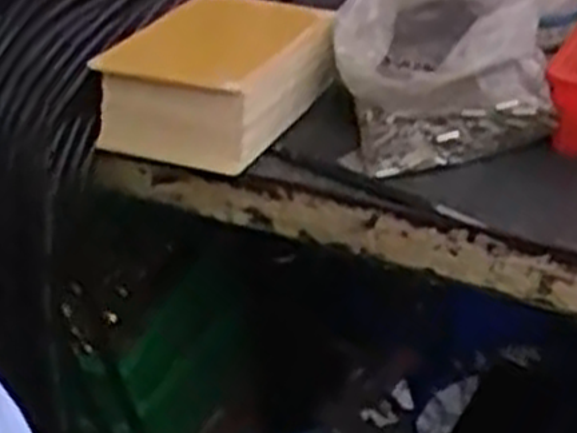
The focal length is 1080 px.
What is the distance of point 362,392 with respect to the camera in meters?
0.996

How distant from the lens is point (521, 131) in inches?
25.88

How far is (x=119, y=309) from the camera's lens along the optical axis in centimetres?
98.9

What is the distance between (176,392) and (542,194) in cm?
42.3

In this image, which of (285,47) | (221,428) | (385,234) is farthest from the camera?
(221,428)

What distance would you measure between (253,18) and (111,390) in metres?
0.281

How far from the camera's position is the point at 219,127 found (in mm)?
635

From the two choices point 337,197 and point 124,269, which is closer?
point 337,197

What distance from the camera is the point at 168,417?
95.3 centimetres

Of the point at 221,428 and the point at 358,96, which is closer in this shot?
the point at 358,96

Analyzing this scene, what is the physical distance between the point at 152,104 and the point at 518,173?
23.2cm

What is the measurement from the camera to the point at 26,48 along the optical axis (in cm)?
73.1

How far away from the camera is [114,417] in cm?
79.0

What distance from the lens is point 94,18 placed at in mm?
733

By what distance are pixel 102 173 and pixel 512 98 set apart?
269 millimetres

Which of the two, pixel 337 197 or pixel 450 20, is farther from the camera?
pixel 450 20

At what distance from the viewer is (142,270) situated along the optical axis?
1.009 metres

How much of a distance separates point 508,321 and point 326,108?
0.340 metres

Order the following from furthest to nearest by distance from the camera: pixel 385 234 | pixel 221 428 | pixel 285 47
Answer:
1. pixel 221 428
2. pixel 285 47
3. pixel 385 234

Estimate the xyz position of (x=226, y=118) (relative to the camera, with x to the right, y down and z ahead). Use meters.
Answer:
(-0.036, -0.057, 0.631)

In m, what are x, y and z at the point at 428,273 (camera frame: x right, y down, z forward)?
(0.082, 0.033, 0.627)

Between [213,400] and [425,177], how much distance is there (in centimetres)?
38.4

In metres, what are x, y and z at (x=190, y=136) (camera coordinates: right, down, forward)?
(-0.058, -0.047, 0.648)
